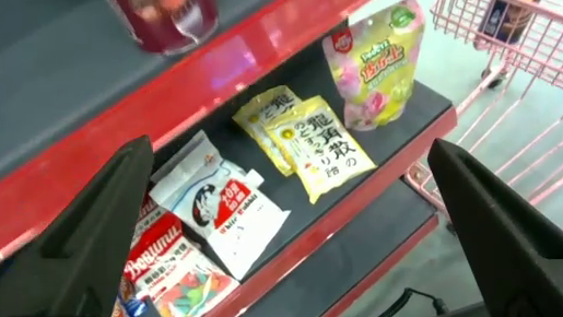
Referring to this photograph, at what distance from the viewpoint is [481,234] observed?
101mm

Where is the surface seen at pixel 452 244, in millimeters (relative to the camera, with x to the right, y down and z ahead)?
(499, 252, 1059)

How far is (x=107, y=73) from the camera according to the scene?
9.41 inches

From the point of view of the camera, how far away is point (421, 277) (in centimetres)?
102.7

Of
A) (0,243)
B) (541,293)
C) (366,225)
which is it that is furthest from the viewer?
(366,225)

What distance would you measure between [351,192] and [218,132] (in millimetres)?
294

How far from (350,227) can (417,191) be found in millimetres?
215

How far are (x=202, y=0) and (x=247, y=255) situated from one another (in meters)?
0.434

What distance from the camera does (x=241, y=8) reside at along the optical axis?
0.246 metres

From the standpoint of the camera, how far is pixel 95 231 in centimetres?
8.0

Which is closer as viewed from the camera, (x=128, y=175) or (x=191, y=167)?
(x=128, y=175)

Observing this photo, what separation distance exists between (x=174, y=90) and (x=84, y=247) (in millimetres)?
174

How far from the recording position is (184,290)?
1.800 ft

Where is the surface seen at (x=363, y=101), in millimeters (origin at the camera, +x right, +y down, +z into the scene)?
(140, -98, 620)

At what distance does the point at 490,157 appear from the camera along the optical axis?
1.175 metres

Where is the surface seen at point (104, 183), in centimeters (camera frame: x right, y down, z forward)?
(-4.8, 0.7, 9.5)

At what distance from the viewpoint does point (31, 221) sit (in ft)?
0.716

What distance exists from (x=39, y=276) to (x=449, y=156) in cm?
11.8

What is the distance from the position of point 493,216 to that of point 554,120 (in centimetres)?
140.6

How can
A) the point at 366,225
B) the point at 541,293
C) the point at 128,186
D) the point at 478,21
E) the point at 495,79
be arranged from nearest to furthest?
1. the point at 541,293
2. the point at 128,186
3. the point at 478,21
4. the point at 366,225
5. the point at 495,79

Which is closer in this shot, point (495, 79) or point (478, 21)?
point (478, 21)

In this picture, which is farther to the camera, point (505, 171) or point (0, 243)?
point (505, 171)

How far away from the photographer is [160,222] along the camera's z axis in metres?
0.594
